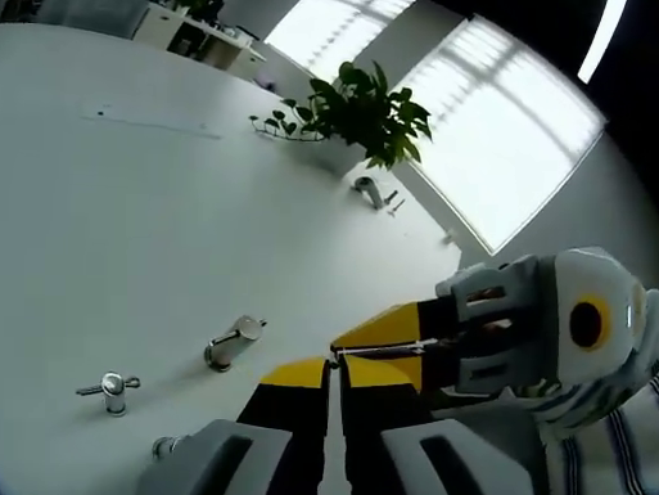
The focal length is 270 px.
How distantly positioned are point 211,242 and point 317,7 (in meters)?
4.03

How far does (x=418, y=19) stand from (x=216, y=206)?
3106 millimetres

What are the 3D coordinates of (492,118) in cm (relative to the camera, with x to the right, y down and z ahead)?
(146.9, -114.5, 193.8)

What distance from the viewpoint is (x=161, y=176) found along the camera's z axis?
29.6cm

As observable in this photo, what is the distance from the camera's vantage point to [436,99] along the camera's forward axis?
84.75 inches

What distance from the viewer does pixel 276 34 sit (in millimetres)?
3000

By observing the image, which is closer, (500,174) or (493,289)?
(493,289)

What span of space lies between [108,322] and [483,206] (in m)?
2.53

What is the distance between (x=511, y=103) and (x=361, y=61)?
1604mm

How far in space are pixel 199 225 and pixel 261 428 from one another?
0.28 metres

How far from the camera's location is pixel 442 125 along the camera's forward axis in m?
2.17

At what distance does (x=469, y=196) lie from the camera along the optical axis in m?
2.16

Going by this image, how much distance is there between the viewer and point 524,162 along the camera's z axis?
1.87 metres

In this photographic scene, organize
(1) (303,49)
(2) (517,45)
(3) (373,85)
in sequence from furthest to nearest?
(1) (303,49), (2) (517,45), (3) (373,85)

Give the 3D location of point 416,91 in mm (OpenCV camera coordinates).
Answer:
(840, -1487, 2221)

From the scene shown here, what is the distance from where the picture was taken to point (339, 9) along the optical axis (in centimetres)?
252.2

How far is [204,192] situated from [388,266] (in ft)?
1.38

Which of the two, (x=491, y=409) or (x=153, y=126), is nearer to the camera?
(x=491, y=409)

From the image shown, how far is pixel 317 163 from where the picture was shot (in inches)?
31.37

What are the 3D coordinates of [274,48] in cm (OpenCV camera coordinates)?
(-76.0, -271.3, 295.2)

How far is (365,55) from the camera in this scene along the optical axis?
7.815 ft

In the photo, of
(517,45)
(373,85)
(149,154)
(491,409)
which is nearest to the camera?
(491,409)

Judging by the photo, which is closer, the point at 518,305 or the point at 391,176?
the point at 518,305
